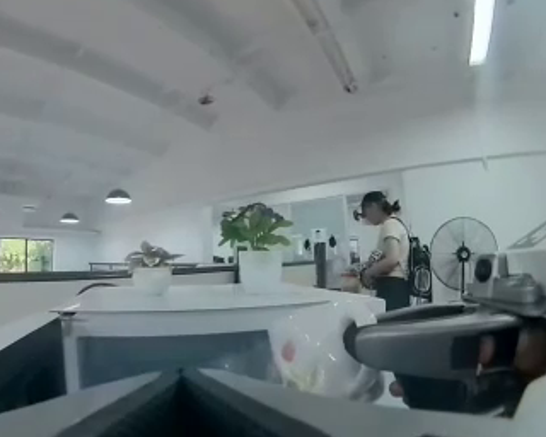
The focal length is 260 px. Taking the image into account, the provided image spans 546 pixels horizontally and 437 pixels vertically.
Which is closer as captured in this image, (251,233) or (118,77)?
(251,233)

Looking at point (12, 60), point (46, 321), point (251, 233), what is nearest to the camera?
point (46, 321)

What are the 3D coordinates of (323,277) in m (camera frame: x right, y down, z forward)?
(0.696, 0.781, 3.593)

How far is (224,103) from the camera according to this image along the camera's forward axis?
3.883 metres

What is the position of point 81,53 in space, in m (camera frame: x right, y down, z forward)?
(-2.122, -2.122, 2.270)

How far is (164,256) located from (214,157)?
14.543 ft

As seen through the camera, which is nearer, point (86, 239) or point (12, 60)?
point (12, 60)

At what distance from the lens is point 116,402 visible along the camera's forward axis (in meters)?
0.057

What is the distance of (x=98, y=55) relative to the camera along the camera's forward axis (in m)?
2.396

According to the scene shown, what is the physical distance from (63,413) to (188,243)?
4968 millimetres

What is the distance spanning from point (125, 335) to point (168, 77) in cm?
375.1

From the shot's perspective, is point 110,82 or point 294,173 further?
point 294,173

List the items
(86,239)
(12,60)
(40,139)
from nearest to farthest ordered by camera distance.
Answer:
1. (12,60)
2. (40,139)
3. (86,239)

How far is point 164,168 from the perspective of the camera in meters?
4.944

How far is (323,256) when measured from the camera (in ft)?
12.157

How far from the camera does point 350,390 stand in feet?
0.530

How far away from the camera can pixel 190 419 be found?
0.083 m

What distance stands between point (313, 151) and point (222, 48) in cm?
185.0

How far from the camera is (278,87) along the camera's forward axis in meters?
3.705

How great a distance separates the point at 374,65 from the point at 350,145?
1072 millimetres

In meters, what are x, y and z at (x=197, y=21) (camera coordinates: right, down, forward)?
(-0.642, -2.129, 2.352)

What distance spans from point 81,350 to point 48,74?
3.882 m

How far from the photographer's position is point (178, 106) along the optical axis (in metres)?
3.671
